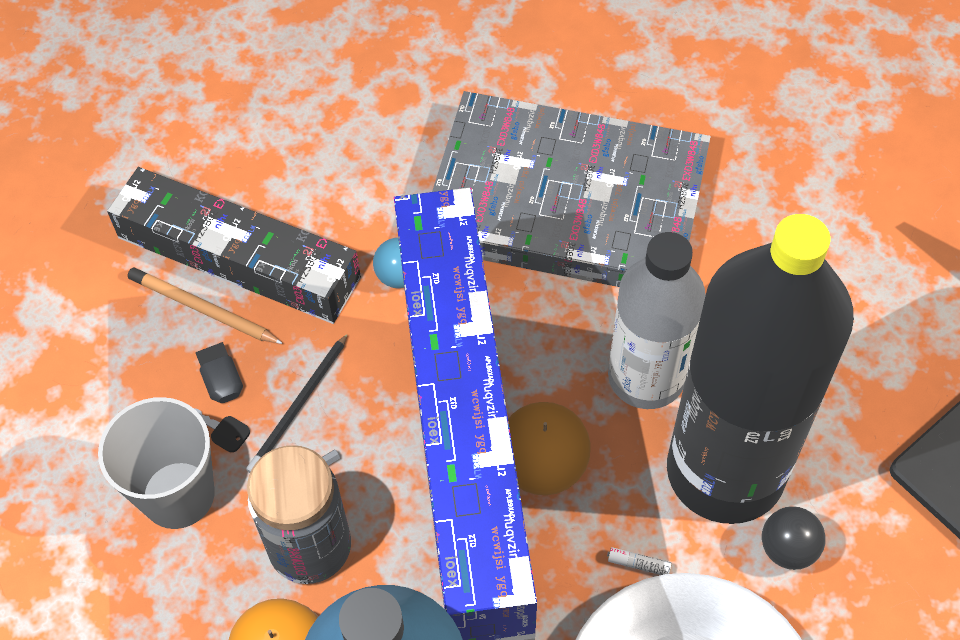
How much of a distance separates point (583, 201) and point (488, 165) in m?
0.084

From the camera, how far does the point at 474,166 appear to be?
1.158 meters

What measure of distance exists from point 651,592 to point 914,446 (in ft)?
0.751

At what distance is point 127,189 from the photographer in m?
1.135

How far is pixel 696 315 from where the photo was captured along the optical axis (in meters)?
0.976

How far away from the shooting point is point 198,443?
1019mm

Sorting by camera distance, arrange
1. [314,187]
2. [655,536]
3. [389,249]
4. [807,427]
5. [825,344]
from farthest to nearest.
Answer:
[314,187]
[389,249]
[655,536]
[807,427]
[825,344]

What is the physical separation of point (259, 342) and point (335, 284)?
3.11 inches

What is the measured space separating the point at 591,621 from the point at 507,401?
18.9cm

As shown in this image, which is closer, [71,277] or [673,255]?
[673,255]

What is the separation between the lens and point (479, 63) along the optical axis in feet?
4.087

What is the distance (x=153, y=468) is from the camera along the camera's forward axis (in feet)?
3.439

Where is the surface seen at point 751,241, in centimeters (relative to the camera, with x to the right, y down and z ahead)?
(21.8, -6.3, 115.0)

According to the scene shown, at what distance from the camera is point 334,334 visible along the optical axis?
3.653 feet

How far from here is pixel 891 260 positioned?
1139 millimetres

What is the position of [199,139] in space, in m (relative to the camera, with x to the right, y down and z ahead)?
(-0.237, -0.153, 1.210)

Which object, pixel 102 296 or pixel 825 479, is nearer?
pixel 825 479
